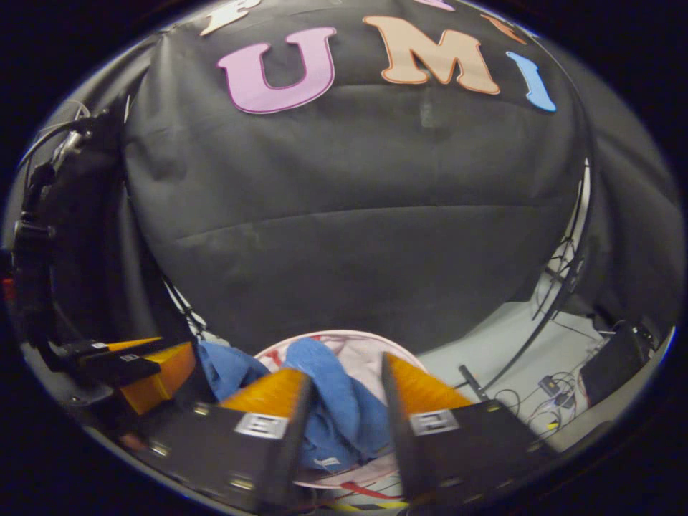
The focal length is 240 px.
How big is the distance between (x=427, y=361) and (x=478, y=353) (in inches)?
10.18

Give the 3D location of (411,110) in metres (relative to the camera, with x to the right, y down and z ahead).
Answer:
(0.148, -0.370, 0.391)

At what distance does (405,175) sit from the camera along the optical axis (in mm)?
463

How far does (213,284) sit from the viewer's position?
563 mm

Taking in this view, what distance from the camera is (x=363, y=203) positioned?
1.594 feet

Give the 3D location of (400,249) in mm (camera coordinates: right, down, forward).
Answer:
(138, -23, 544)

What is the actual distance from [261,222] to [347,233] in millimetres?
198

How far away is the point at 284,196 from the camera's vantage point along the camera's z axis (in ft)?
1.557

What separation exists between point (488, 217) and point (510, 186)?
12.9cm

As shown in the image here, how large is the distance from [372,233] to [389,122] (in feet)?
0.954

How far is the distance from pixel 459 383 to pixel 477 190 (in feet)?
2.900

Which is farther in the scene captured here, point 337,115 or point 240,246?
point 240,246

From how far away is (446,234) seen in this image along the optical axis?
1.750 ft

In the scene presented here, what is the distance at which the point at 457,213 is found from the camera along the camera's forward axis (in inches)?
19.99

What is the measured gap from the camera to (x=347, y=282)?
0.579m

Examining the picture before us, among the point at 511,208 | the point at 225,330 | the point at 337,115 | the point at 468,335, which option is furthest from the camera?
the point at 468,335

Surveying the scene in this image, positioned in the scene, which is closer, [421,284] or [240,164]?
[240,164]

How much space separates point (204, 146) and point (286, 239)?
1.165 feet

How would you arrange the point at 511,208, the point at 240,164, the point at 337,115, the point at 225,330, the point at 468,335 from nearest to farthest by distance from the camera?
the point at 337,115 < the point at 240,164 < the point at 511,208 < the point at 225,330 < the point at 468,335

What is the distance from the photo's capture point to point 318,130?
1.364ft

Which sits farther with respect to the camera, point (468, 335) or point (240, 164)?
point (468, 335)

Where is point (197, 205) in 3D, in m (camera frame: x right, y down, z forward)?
(-0.369, -0.153, 0.479)

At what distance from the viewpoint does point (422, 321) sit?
69.0cm
